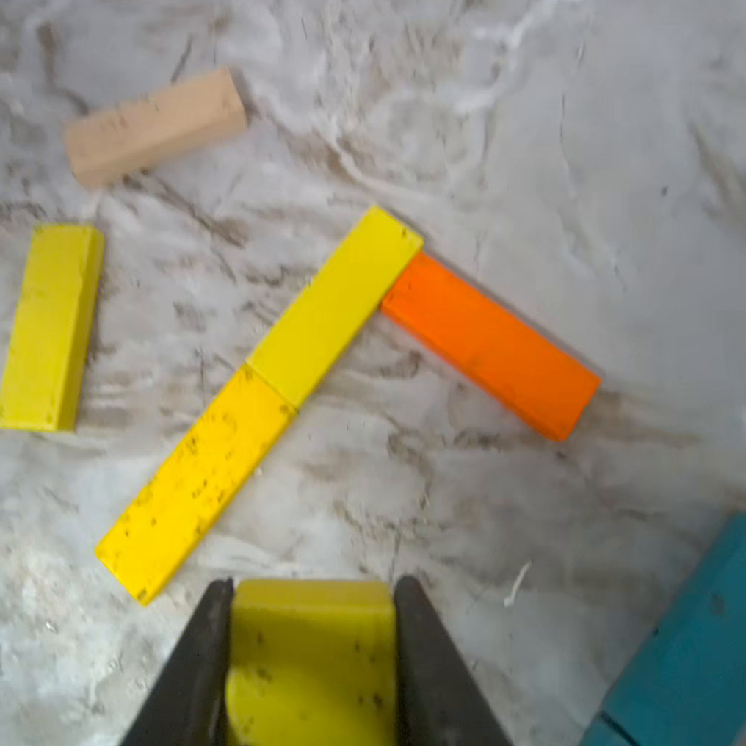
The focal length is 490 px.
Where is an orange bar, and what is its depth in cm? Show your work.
Pixel: (483, 341)
Edge pixels: (468, 376), (514, 315)
Size in the image = √((514 − 468)² + (376 − 315)²) = 76 px
Physical size ≈ 3.2 cm
Depth = focal length × physical size ÷ size in the image = 490 × 3.2 ÷ 76 = 20.6 cm
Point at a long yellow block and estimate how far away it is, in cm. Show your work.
Pixel: (160, 527)
Edge pixels: (164, 462), (224, 508)
Size in the image = √((224 − 164)² + (508 − 462)²) = 76 px
Physical size ≈ 3.0 cm
Depth = focal length × physical size ÷ size in the image = 490 × 3.0 ÷ 76 = 19.3 cm
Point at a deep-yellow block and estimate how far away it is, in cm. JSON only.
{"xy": [312, 671], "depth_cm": 8.0}
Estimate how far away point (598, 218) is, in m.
0.234
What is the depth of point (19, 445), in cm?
22.0
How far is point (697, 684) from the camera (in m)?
0.169
